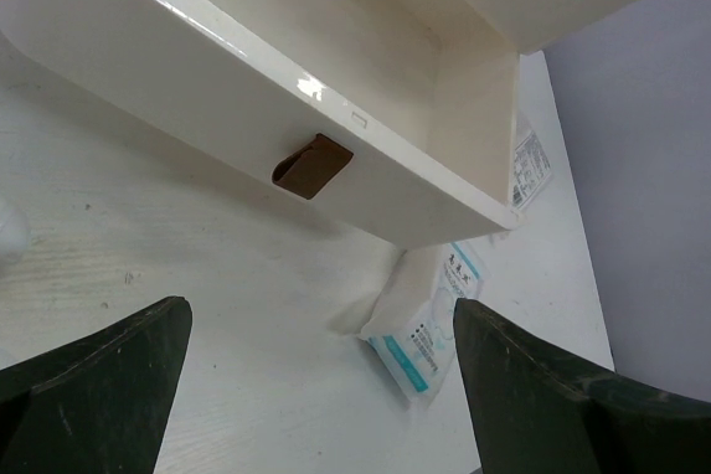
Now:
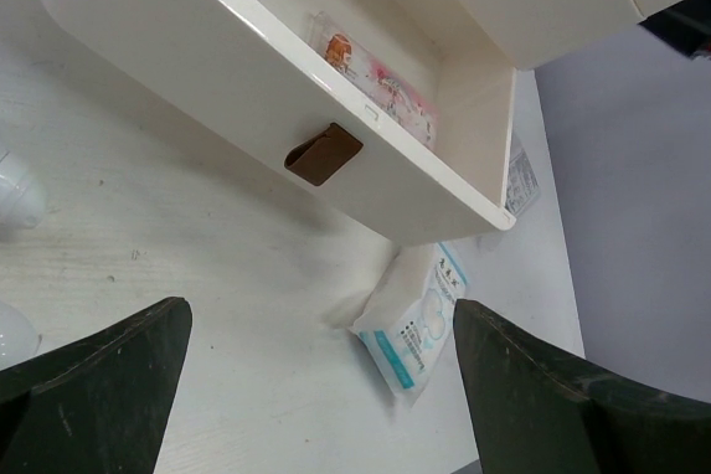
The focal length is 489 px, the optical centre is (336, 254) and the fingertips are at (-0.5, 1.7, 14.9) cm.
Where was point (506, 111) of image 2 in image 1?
[510, 100]
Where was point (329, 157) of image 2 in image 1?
[317, 169]
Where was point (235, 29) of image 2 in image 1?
[203, 45]
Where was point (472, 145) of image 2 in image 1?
[473, 140]
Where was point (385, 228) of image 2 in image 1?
[386, 233]
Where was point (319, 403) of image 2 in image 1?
[330, 413]
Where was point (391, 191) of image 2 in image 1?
[388, 199]
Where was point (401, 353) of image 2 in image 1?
[412, 356]
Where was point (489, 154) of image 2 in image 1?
[492, 149]
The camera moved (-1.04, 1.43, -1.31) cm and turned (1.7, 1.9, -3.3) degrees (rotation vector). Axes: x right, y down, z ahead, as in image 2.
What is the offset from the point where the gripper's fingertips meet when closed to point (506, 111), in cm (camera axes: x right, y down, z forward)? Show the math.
Match in image 1: (510, 100)
Lens distortion: small
Without the rotation = (510, 100) rotated by (-1.7, -1.9, 3.3) degrees = (499, 127)
Shift in y = 127 − 111 = 16 px
Pixels from centre = 127 − 254 = -127 px
Depth = (focal length × move down − pixels from centre × move ahead) ÷ shift = (489 × 1.43 − (-127) × (-1.31)) ÷ 16 = (699.27 − 166.37) ÷ 16 = 532.9 ÷ 16 = 33.3 cm
Right of the camera = (x − centre x) × depth ÷ focal length = (506 − 336) × 33.3 ÷ 489 = 11.6 cm
Down from the camera = (y − centre y) × depth ÷ focal length = (111 − 254) × 33.3 ÷ 489 = -9.7 cm
Offset = (right, down, depth) − fingertips = (11.6, -9.7, 33.3) − (-0.5, 1.7, 14.9) = (12.1, -11.4, 18.4) cm
Is that point where the fingertips would close? no
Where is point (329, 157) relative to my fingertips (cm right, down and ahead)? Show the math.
Match in image 1: (317, 169)
Lens distortion: small
Without the rotation = (317, 169) rotated by (-1.7, -1.9, 3.3) degrees = (305, 182)
Shift in y = 182 − 157 = 25 px
Pixels from centre = 182 − 254 = -72 px
Depth = (focal length × move down − pixels from centre × move ahead) ÷ shift = (489 × 1.43 − (-72) × (-1.31)) ÷ 25 = (699.27 − 94.32) ÷ 25 = 604.95 ÷ 25 = 24.2 cm
Right of the camera = (x − centre x) × depth ÷ focal length = (329 − 336) × 24.2 ÷ 489 = -0.3 cm
Down from the camera = (y − centre y) × depth ÷ focal length = (157 − 254) × 24.2 ÷ 489 = -4.8 cm
Offset = (right, down, depth) − fingertips = (-0.3, -4.8, 24.2) − (-0.5, 1.7, 14.9) = (0.2, -6.5, 9.3) cm
Is that point where the fingertips would close? no
